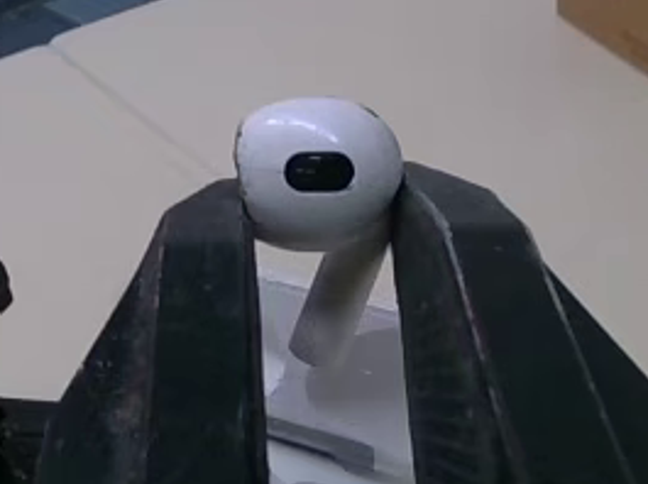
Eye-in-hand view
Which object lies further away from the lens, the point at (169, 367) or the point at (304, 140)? the point at (304, 140)
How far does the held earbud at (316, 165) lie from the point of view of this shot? ~0.093 m
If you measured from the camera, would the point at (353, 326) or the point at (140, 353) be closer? the point at (140, 353)
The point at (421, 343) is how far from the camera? ~0.084 m
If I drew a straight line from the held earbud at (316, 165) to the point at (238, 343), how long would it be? ~0.030 m
